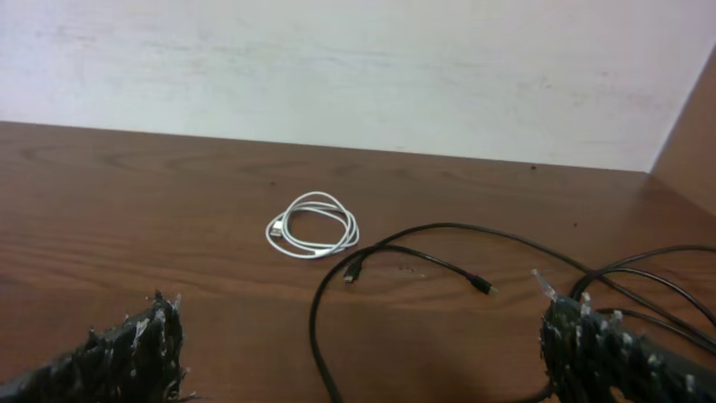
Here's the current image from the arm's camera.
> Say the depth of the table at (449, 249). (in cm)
~40.5 centimeters
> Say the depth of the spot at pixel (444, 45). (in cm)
~54.1 centimeters
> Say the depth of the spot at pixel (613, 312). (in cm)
~33.6 centimeters
